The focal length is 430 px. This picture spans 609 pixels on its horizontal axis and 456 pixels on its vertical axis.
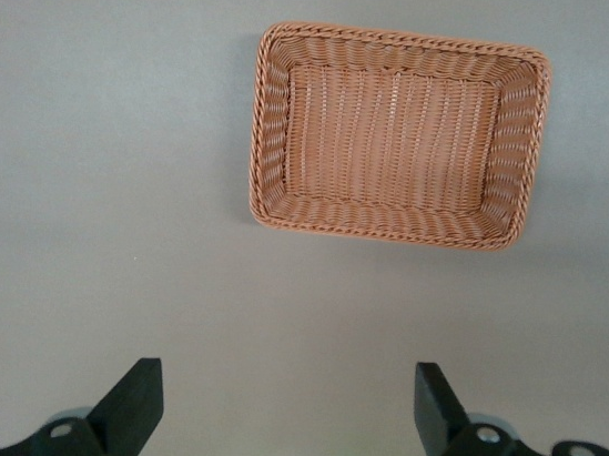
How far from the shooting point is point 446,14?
0.537m

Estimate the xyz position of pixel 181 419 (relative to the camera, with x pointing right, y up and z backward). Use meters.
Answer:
(-0.197, -0.307, -0.692)

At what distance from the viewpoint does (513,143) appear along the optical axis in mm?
535

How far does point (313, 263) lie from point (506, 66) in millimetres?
358

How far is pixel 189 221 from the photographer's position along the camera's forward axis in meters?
0.616

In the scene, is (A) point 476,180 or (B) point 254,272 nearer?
(A) point 476,180

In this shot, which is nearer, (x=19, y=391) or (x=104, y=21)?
(x=104, y=21)

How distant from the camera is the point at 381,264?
0.617 m

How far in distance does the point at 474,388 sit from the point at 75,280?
2.051 feet

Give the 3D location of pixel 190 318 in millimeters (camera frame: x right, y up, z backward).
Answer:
(-171, -137, -651)

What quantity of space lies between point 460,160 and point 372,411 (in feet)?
1.331

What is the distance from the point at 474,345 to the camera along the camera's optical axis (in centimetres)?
63.9

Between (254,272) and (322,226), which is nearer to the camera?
(322,226)

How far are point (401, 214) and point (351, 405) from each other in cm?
31.5

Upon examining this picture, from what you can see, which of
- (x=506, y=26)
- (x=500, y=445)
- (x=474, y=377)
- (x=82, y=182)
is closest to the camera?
(x=500, y=445)

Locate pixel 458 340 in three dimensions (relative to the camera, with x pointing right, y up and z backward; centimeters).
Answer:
(23.1, -16.8, -63.8)

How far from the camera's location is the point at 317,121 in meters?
0.572

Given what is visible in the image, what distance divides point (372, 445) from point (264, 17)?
0.655 meters

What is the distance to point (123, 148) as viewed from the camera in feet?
1.957

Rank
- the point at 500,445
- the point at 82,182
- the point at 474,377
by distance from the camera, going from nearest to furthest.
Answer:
the point at 500,445, the point at 82,182, the point at 474,377

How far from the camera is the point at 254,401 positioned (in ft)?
2.225

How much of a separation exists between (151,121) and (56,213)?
0.197m

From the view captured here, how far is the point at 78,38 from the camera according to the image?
0.566 meters
